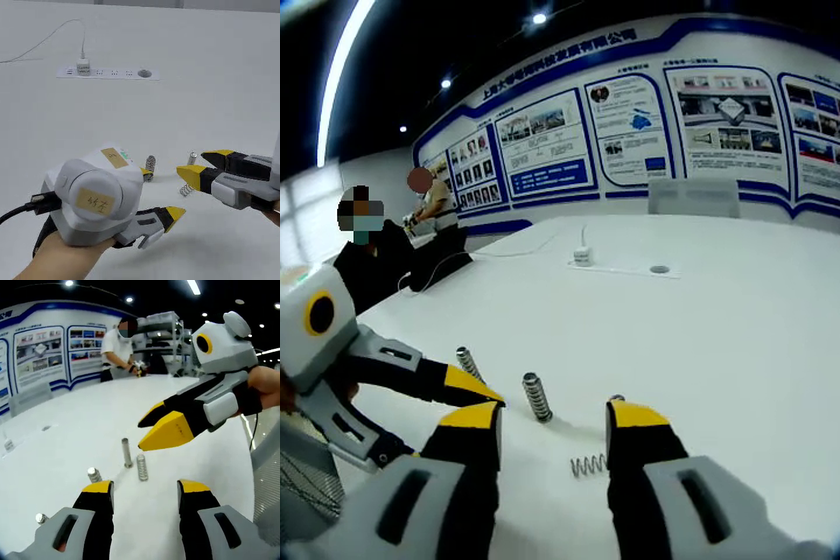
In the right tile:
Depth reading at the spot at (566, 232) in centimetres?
90.5 cm

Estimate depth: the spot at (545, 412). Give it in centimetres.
20.3 cm

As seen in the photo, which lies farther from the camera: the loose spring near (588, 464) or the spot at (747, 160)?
The spot at (747, 160)

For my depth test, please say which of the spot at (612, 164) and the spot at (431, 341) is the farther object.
The spot at (612, 164)

